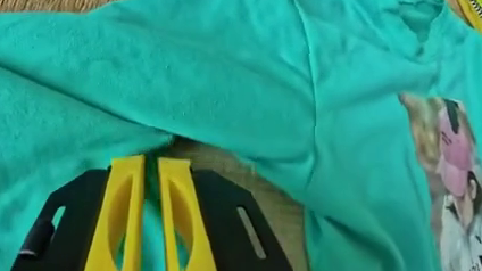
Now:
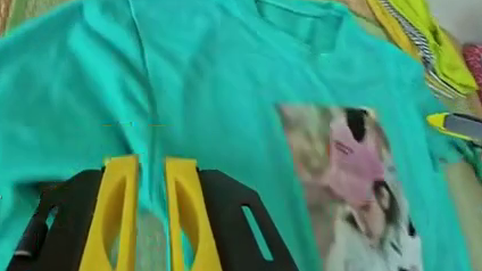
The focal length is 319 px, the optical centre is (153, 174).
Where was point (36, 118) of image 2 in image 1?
out of view
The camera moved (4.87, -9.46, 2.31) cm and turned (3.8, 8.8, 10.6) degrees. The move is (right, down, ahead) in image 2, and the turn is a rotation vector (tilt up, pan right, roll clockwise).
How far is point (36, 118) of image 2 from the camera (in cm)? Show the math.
Same point in image 1: out of view, so can't triangulate
Depth: about 22.2 cm
